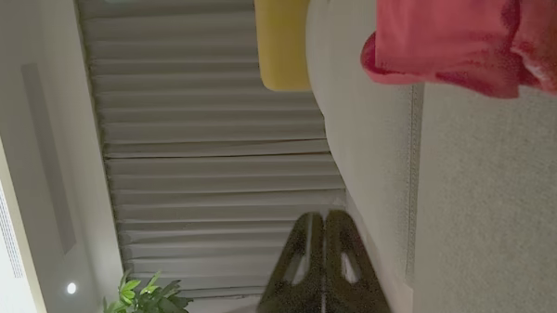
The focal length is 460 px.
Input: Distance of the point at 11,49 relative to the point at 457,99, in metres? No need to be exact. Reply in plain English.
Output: approx 3.7m
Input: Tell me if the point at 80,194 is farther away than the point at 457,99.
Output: Yep.
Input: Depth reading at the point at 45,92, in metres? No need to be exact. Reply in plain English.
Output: It's roughly 3.7m from the lens.
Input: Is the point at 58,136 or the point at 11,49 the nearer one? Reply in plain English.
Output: Looks like the point at 11,49.
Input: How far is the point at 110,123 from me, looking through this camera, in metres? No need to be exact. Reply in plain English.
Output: Somewhere near 3.9m.
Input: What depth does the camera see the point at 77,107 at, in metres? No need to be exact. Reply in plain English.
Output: It's 3.8m away.
